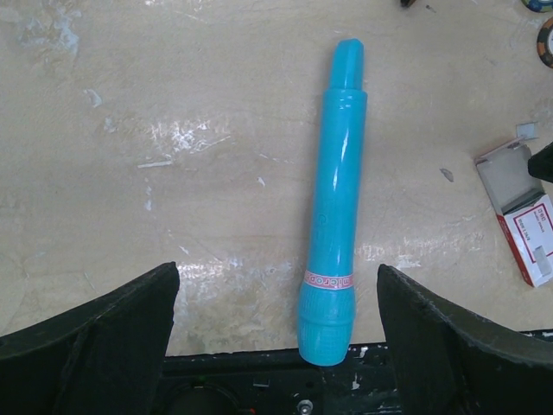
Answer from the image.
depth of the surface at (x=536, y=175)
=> 225 millimetres
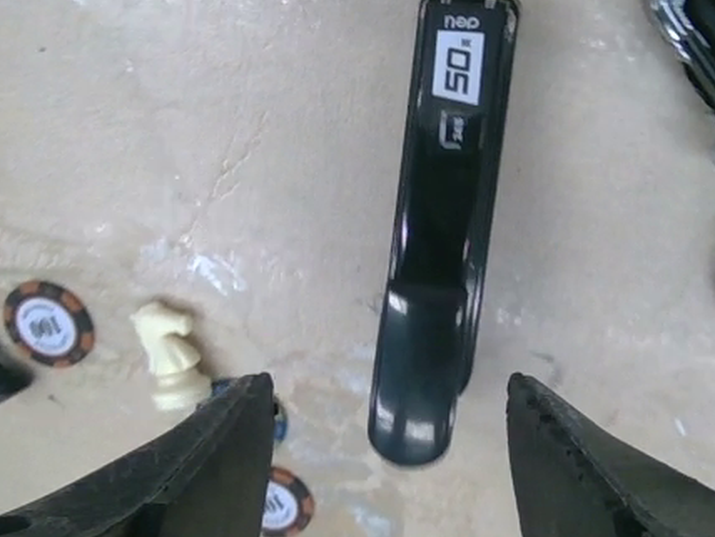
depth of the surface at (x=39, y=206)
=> 294 millimetres
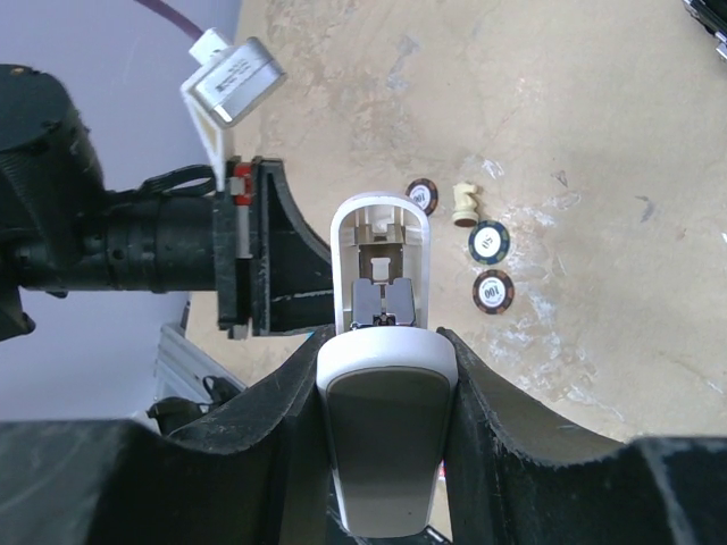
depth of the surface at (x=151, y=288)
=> 281 millimetres
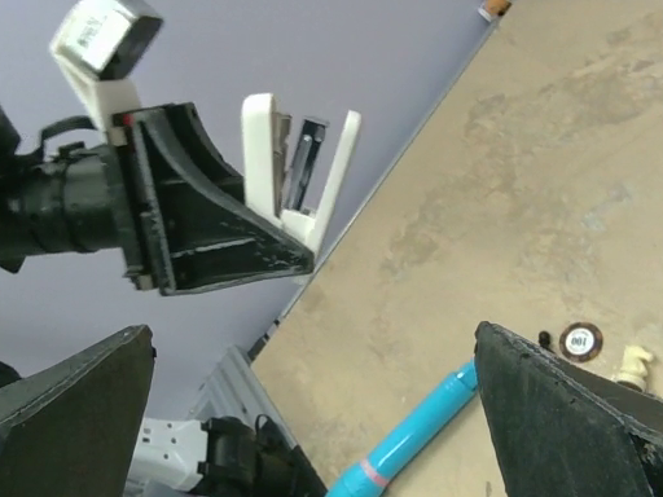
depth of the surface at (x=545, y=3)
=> 815 millimetres
